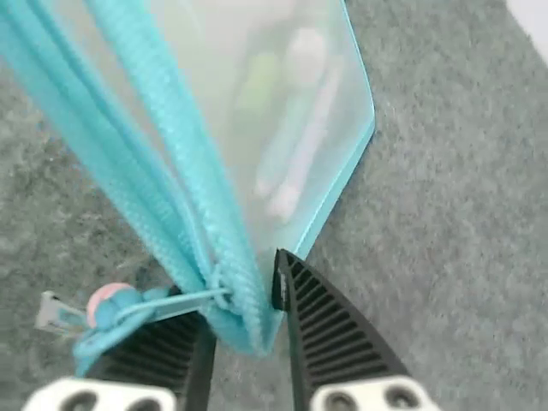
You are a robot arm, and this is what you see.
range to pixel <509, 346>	26.1 centimeters
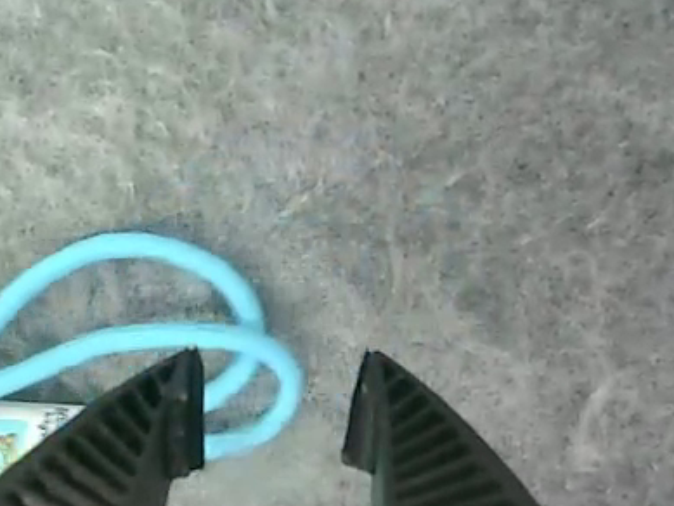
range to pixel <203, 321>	18.0 centimeters
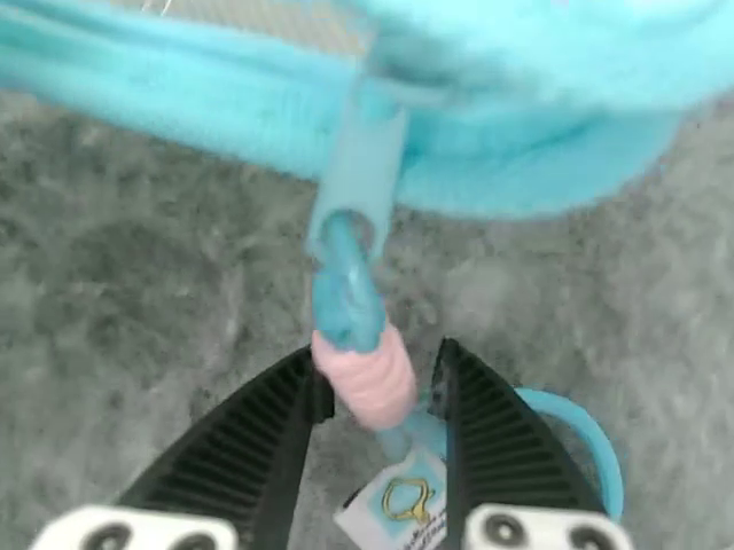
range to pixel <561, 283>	15.3 centimeters
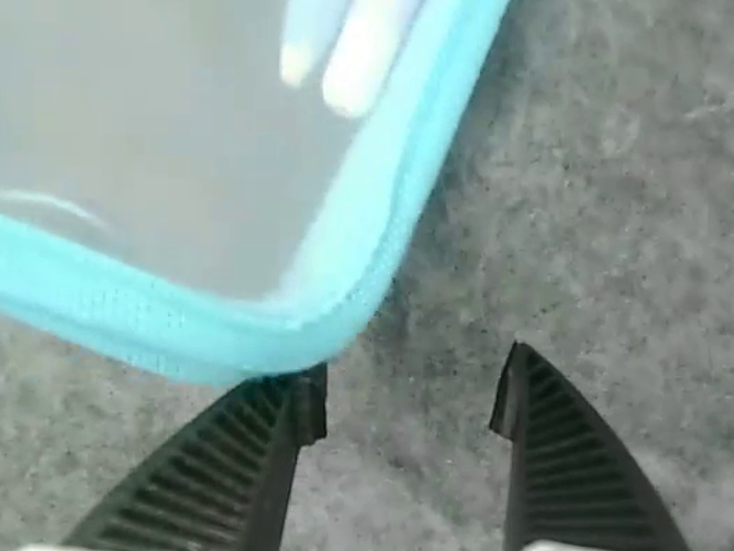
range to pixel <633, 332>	15.7 centimeters
